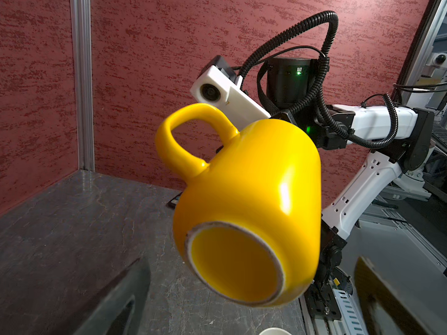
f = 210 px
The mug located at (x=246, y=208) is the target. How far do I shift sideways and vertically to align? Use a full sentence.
To aim the arm at the mug located at (x=246, y=208), jog it 2 mm to the left and 28 mm up.
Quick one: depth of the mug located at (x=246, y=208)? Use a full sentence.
In camera coordinates, the mug located at (x=246, y=208) has a depth of 87 mm.
